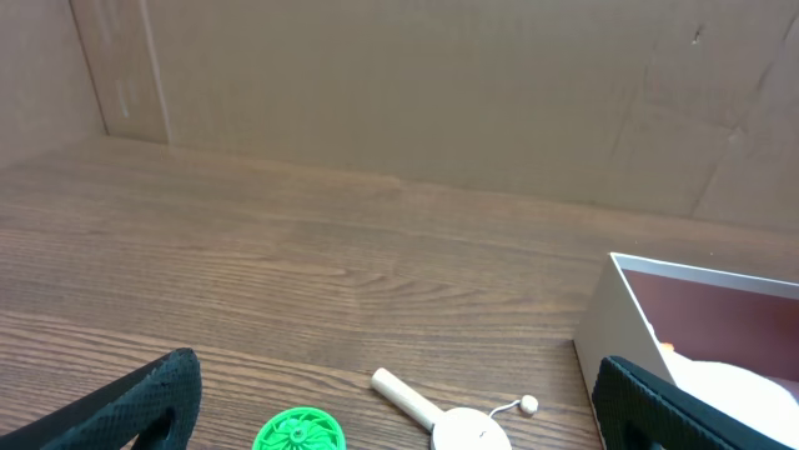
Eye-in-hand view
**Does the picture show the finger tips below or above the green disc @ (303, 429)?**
above

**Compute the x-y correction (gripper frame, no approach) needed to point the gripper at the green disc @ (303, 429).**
5.5 cm left, 13.5 cm down

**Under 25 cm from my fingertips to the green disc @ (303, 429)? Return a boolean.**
true

